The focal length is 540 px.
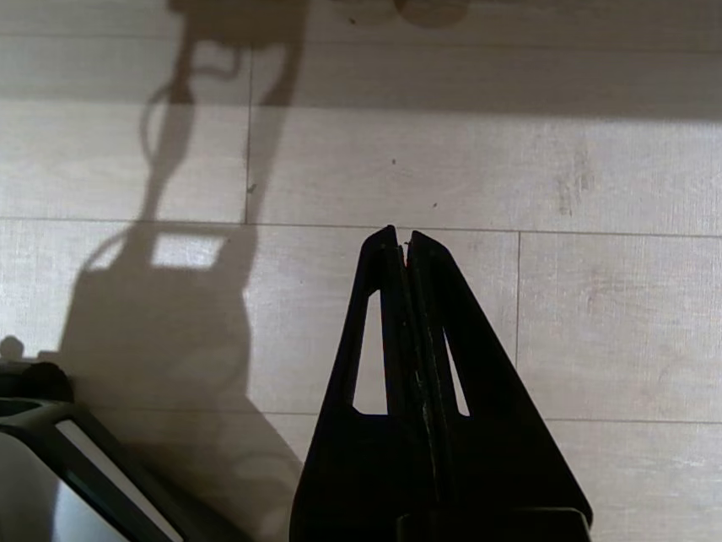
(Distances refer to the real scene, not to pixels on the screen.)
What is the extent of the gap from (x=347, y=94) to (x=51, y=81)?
0.315 m

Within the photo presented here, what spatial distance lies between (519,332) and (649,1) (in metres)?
0.376

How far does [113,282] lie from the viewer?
22.45 inches

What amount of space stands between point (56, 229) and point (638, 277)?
24.28 inches

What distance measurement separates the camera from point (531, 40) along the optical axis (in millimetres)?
571

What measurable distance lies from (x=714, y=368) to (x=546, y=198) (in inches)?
9.88

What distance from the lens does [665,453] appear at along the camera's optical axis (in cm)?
56.5

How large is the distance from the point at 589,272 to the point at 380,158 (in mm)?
249

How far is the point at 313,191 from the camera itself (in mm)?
571

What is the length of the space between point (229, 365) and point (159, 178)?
0.688 ft

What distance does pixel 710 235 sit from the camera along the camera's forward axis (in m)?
0.570

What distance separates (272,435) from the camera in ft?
1.858

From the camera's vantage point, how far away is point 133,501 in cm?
35.8

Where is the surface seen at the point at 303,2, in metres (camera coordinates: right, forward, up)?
(-0.062, 0.572, 0.284)

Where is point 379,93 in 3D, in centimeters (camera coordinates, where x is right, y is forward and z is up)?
(1.9, 57.2, 18.7)

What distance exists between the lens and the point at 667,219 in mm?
570

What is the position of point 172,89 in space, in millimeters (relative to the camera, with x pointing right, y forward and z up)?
(-200, 572, 192)

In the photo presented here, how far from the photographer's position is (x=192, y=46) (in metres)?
0.572
